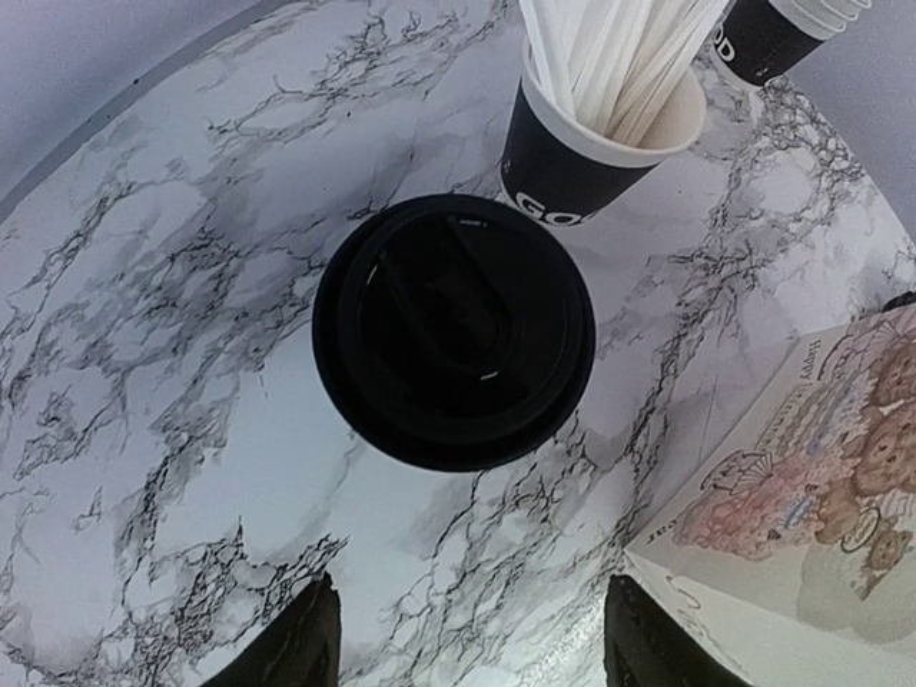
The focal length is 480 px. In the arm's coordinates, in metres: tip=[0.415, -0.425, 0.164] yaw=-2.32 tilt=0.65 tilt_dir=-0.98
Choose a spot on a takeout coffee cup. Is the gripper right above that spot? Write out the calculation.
Takeout coffee cup: pixel (564, 172)
Spot straight below the gripper: (423, 513)
Error right in the picture ≈ 0.058 m
Error up in the picture ≈ 0.155 m
Picture right, in the arm's axes = (cos(yaw), sin(yaw)) = (cos(-2.32), sin(-2.32)) = (-0.681, -0.732)
Picture up, in the arm's axes = (-sin(yaw), cos(yaw)) = (0.732, -0.681)
Move = error right × picture right + error up × picture up = 0.058 × (-0.681, -0.732) + 0.155 × (0.732, -0.681) = (0.074, -0.148) m
Goal = tip + move = (0.415, -0.425) + (0.074, -0.148) = (0.489, -0.573) m
Distance to move = √(0.074² + (-0.148)²) = 0.165 m
Lined up (within 0.02 m)? 0.165 ≥ 0.02, so no
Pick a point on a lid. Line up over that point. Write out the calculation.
Lid: pixel (452, 322)
Spot straight below the gripper: (423, 513)
Error right in the picture ≈ 0.001 m
Error up in the picture ≈ 0.069 m
Picture right, in the arm's axes = (cos(yaw), sin(yaw)) = (cos(-2.32), sin(-2.32)) = (-0.681, -0.732)
Picture up, in the arm's axes = (-sin(yaw), cos(yaw)) = (0.732, -0.681)
Move = error right × picture right + error up × picture up = 0.001 × (-0.681, -0.732) + 0.069 × (0.732, -0.681) = (0.050, -0.048) m
Goal = tip + move = (0.415, -0.425) + (0.050, -0.048) = (0.465, -0.473) m
Distance to move = √(0.050² + (-0.048)²) = 0.069 m
Lined up to begin with (within 0.02 m)? 0.069 ≥ 0.02, so no
